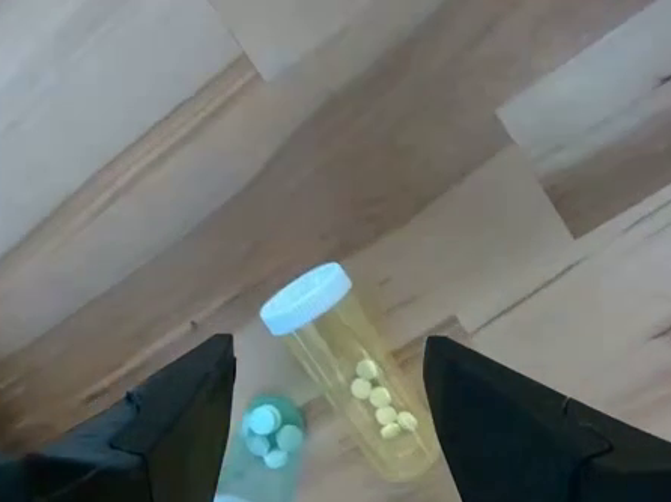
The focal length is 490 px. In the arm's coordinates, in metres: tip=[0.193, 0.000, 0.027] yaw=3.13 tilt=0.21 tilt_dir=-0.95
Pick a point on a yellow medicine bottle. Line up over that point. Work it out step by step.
Yellow medicine bottle: pixel (358, 382)
Going straight down, the gripper lands at: (343, 316)
Gap right in the image: about 0.005 m
Gap up in the image: about -0.022 m
Image right, in the arm's axes = (cos(yaw), sin(yaw)) = (cos(3.13), sin(3.13)) = (-1.000, 0.012)
Image up, in the arm's axes = (-sin(yaw), cos(yaw)) = (-0.012, -1.000)
Move = gap right * image right + gap up * image up = 0.005 * (-1.000, 0.012) + (-0.022) * (-0.012, -1.000) = (-0.005, 0.022) m
New position = tip + move = (0.193, 0.000) + (-0.005, 0.022) = (0.188, 0.022) m
Distance to move = sqrt((-0.005)^2 + 0.022^2) = 0.023 m
Lined up before the move (within 0.02 m)? 0.023 >= 0.02, so no
